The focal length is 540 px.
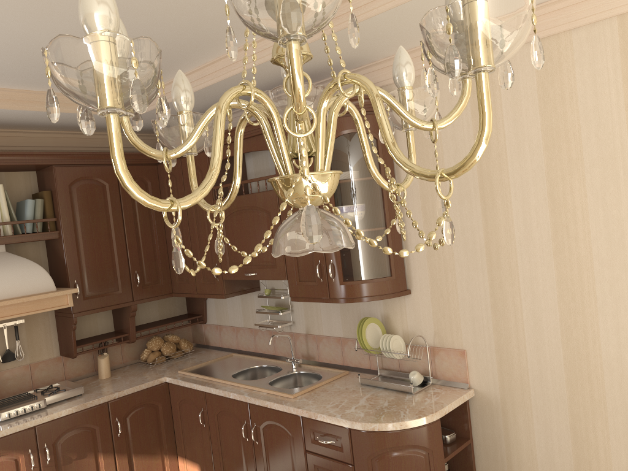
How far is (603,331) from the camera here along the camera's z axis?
2203 millimetres

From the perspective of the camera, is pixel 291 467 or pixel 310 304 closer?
pixel 291 467

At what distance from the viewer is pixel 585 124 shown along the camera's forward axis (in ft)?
7.11

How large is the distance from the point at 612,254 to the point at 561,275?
0.72 ft

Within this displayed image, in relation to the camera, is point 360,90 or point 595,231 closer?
point 360,90

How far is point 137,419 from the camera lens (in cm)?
332

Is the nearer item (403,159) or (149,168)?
(403,159)

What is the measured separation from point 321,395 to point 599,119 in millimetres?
1790

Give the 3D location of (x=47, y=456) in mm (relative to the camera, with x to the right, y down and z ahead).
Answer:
(-1425, 1182, 2908)

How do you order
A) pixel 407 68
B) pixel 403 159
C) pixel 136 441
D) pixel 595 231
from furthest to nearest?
pixel 136 441 → pixel 595 231 → pixel 407 68 → pixel 403 159

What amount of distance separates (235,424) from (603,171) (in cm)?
223

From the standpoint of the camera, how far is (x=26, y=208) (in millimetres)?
3295

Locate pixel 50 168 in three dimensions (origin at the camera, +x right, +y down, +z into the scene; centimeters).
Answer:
(-163, -42, 337)

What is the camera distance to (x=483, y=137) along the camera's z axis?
19.0 inches

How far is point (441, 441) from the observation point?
2.41 m

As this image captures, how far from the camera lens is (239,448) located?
3013 millimetres

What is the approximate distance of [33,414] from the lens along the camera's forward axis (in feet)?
9.87

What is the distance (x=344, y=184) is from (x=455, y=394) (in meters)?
1.15

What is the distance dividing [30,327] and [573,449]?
10.3ft

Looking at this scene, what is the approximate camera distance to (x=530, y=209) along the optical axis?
7.73 ft

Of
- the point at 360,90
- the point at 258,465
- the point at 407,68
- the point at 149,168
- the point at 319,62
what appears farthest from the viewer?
the point at 149,168

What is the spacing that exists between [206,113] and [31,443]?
291 centimetres

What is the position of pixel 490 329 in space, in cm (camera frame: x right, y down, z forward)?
(82, 44, 254)
